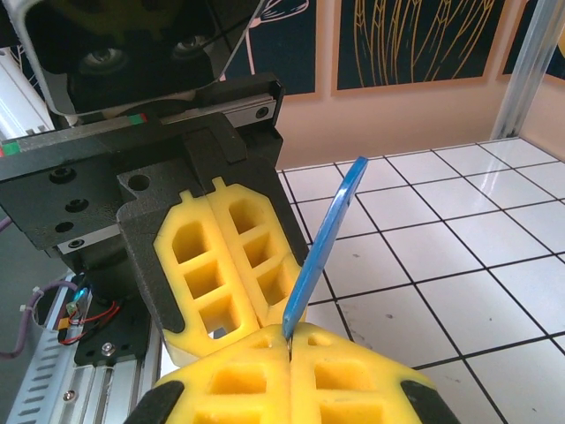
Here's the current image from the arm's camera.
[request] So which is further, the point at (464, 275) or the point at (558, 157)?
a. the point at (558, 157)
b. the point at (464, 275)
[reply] a.
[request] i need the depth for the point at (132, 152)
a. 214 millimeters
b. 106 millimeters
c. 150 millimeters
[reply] b.
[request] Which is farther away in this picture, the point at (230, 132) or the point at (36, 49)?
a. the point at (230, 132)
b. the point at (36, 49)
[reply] a.
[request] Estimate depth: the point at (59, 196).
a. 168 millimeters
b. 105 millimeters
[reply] b.
